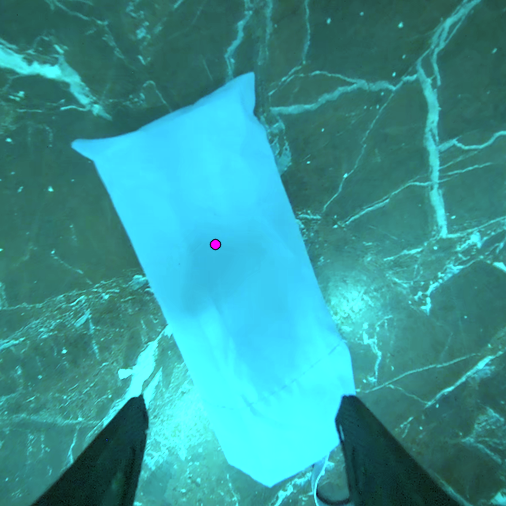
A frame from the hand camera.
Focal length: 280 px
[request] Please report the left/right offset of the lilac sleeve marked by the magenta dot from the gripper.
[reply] 12 millimeters left
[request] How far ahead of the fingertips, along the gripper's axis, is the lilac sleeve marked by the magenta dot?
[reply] 50 millimeters
